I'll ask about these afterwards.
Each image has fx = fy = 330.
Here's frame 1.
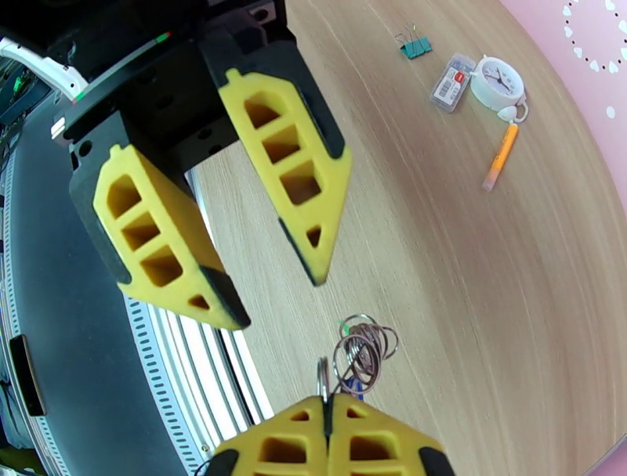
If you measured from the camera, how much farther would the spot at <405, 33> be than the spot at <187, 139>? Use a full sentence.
From the viewpoint, the spot at <405, 33> is farther than the spot at <187, 139> by approximately 352 millimetres.
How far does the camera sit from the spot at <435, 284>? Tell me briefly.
The depth of the spot at <435, 284> is 402 millimetres.
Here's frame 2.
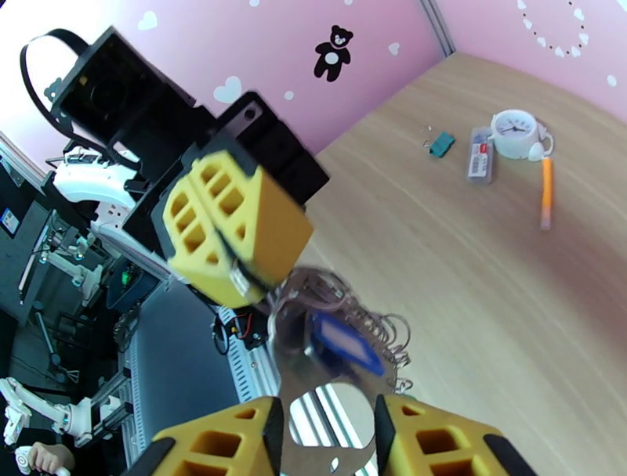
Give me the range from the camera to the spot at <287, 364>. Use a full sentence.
By my estimate, the spot at <287, 364> is 99 millimetres from the camera.
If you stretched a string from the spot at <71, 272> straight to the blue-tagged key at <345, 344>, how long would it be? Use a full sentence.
The segment joining the spot at <71, 272> and the blue-tagged key at <345, 344> has a length of 1449 millimetres.
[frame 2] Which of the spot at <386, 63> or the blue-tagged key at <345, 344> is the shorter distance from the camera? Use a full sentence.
Comparing the spot at <386, 63> and the blue-tagged key at <345, 344>, the smaller distance from the camera belongs to the blue-tagged key at <345, 344>.
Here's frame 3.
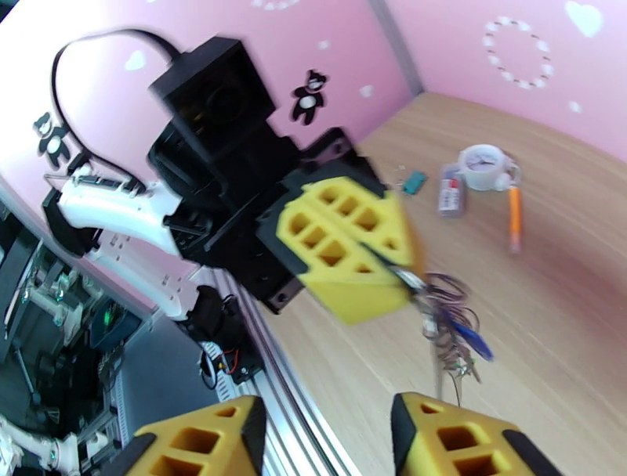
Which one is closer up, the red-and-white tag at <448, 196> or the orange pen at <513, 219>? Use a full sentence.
Of the red-and-white tag at <448, 196> and the orange pen at <513, 219>, the shallower in depth is the orange pen.
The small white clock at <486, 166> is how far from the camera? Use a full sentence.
The photo places the small white clock at <486, 166> at a depth of 524 millimetres.
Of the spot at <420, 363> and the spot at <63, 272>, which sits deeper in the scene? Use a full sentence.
Comparing the spot at <63, 272> and the spot at <420, 363>, the more distant object is the spot at <63, 272>.
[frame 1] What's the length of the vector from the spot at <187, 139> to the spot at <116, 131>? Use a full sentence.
distance from the spot at <187, 139> to the spot at <116, 131> is roughly 42 millimetres
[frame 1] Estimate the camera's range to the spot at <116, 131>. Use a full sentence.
The spot at <116, 131> has a depth from the camera of 78 millimetres.
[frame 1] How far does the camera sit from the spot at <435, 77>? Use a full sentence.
Looking through the camera, the spot at <435, 77> is about 454 millimetres away.
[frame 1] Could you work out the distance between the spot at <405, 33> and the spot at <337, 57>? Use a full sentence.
The distance of the spot at <405, 33> from the spot at <337, 57> is about 142 millimetres.
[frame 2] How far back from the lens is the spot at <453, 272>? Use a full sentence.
The photo places the spot at <453, 272> at a depth of 433 millimetres.
